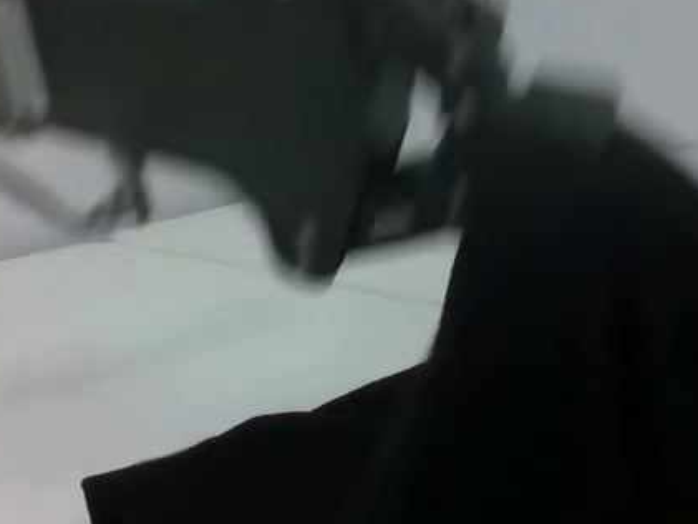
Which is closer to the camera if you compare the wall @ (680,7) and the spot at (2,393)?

the spot at (2,393)

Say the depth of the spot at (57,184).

89.7 cm

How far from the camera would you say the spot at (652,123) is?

116.8 cm

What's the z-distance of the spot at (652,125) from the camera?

116.8 cm

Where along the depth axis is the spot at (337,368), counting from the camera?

52.7 cm

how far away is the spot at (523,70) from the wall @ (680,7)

21.6 cm

